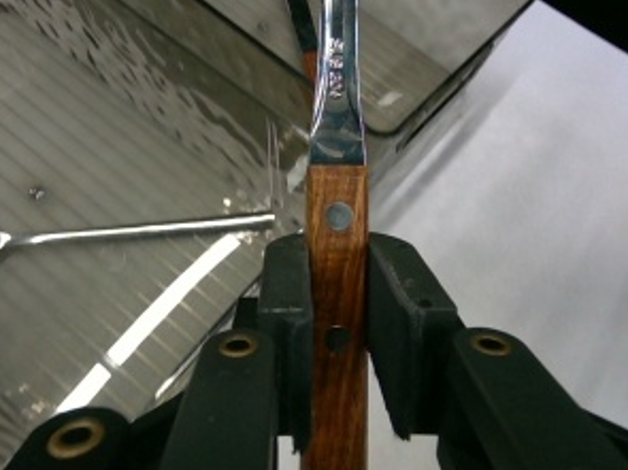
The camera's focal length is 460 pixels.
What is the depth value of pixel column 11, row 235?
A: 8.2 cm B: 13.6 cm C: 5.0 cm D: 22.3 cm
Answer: D
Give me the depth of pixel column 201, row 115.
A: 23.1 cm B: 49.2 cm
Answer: A
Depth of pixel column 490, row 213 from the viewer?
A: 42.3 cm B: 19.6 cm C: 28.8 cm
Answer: C
